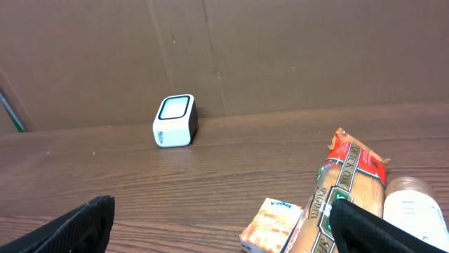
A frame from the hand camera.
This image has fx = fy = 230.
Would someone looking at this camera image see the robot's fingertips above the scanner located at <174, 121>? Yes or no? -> no
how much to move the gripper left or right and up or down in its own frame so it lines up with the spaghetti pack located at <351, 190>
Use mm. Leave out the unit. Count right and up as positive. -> (157, -116)
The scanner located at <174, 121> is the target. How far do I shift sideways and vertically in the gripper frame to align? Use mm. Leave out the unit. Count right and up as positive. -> (-114, -139)
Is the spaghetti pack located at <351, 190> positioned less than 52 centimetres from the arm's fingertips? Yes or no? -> yes
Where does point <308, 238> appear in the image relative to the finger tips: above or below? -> below
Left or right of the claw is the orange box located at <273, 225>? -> right
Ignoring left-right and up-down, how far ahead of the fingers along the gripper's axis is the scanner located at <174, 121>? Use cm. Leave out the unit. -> 40.8
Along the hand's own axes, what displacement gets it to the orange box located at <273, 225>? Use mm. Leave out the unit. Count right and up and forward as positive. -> (59, -145, 122)
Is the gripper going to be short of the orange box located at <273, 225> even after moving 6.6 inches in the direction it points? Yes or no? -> no
